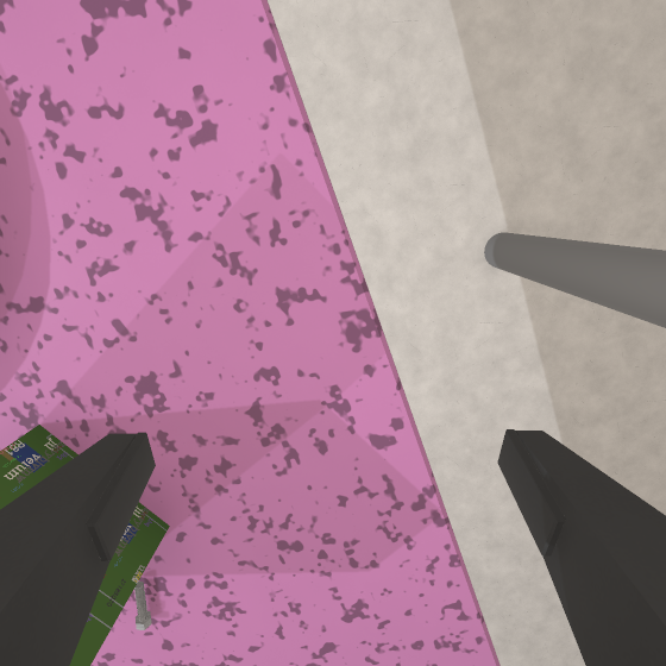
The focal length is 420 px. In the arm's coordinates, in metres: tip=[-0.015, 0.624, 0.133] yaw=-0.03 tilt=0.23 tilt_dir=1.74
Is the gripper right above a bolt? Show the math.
Bolt: at (142, 608)
Going straight down, the gripper lands at: (335, 353)
Gap right in the image ≈ -0.107 m
Gap up in the image ≈ -0.147 m
Image right, in the arm's axes = (cos(yaw), sin(yaw)) = (cos(-0.03), sin(-0.03)) = (1.000, -0.030)
Image up, in the arm's axes = (-sin(yaw), cos(yaw)) = (0.030, 1.000)
Move = gap right × image right + gap up × image up = -0.107 × (1.000, -0.030) + (-0.147) × (0.030, 1.000) = (-0.111, -0.144) m
Target = tip + move = (-0.015, 0.624) + (-0.111, -0.144) = (-0.126, 0.480) m
Length of the move = √((-0.111)² + (-0.144)²) = 0.182 m
Lined up (within 0.02 m)? 0.182 ≥ 0.02, so no
